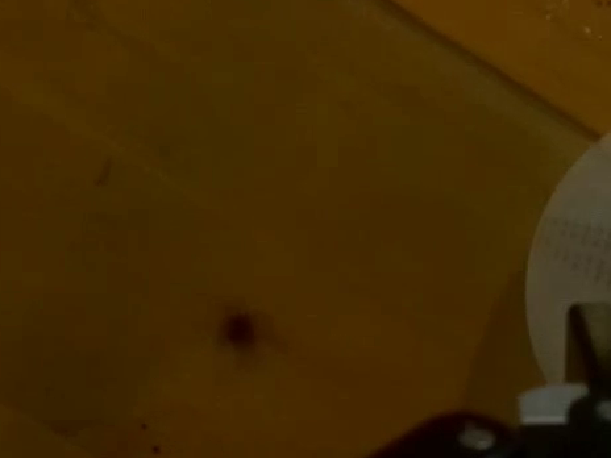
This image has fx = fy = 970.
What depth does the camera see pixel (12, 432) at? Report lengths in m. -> 0.293 m.
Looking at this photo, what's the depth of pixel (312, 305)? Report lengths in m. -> 0.287 m.
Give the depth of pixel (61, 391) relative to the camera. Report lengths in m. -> 0.292 m.
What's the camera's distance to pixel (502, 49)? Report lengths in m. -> 0.282 m.
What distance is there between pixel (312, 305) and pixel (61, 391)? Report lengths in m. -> 0.076 m.
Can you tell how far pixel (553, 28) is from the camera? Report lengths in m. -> 0.281 m.
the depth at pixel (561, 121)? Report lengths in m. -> 0.282 m.
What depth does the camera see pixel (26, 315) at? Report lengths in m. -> 0.292 m.
